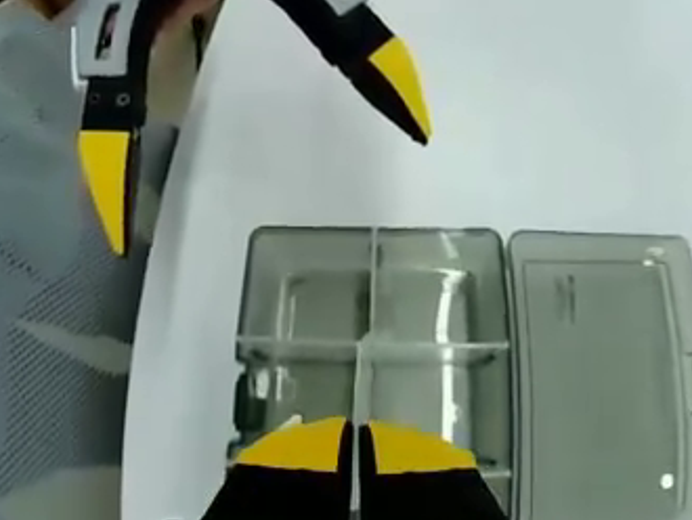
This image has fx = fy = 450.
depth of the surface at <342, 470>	8.5 cm
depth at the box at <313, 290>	23.5 cm
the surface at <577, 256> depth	20.0 cm
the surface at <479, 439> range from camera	19.7 cm
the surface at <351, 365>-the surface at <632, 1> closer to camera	the surface at <351, 365>
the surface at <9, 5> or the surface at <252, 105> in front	the surface at <9, 5>
